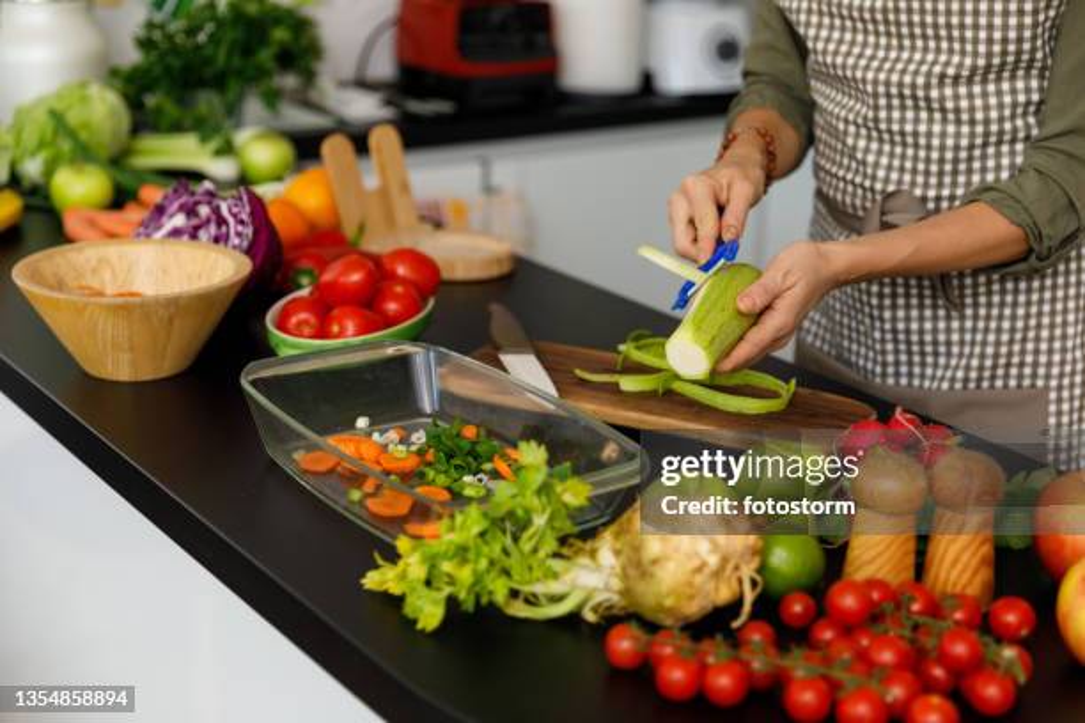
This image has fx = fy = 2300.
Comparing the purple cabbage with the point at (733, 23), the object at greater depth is the point at (733, 23).
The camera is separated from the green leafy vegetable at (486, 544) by 1.64 metres.
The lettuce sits 2.75 metres from the camera.
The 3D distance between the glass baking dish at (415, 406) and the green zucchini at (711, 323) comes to 0.27 metres.
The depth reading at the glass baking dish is 2.00 metres.
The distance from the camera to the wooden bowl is 2.05 metres.
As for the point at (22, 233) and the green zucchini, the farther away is the point at (22, 233).
